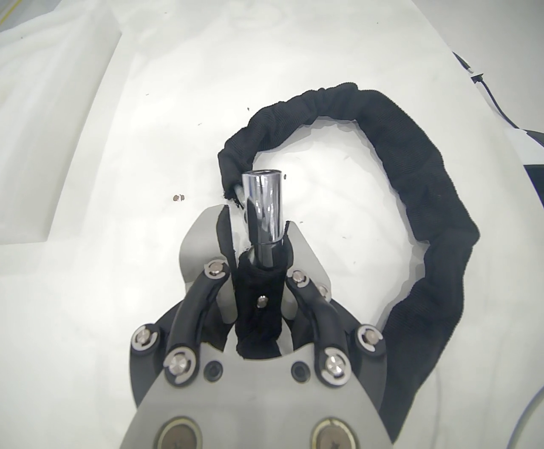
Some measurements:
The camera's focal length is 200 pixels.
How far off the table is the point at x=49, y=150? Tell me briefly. Its height is 1.7cm.
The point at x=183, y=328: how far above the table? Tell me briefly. Its height is 6.2cm.
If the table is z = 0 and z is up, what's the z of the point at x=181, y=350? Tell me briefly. It's 6.7cm up.
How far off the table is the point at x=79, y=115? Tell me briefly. It's 0.0cm up.
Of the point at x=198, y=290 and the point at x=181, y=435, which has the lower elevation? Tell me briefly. The point at x=198, y=290 is lower.
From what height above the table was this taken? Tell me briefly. The camera is at 13.6cm.
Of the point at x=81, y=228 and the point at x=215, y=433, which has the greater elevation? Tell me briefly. The point at x=215, y=433 is higher.
